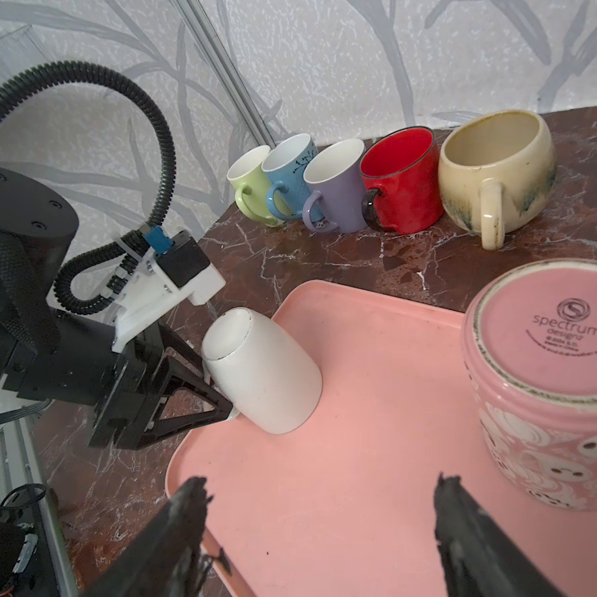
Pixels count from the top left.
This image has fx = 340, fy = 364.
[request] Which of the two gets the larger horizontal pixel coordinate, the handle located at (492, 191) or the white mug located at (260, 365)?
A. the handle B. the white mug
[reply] A
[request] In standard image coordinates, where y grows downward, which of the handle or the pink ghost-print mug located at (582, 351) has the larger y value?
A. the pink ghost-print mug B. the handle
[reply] A
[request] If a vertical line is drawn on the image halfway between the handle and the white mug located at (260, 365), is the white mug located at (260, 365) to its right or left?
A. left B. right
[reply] A
